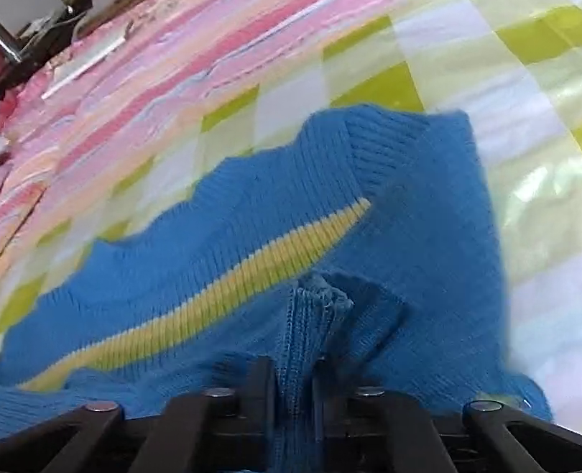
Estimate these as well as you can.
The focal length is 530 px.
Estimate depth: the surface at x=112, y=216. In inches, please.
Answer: 16.5 in or so.
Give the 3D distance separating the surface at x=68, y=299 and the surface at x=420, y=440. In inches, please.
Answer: ~12.0 in
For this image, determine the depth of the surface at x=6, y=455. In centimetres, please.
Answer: It's roughly 7.0 cm from the lens.
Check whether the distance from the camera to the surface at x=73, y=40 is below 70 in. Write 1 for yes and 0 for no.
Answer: 1
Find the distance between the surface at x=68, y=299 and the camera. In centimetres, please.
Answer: Estimated at 33.3 cm.
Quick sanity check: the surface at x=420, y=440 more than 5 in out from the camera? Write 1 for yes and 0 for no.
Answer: 0
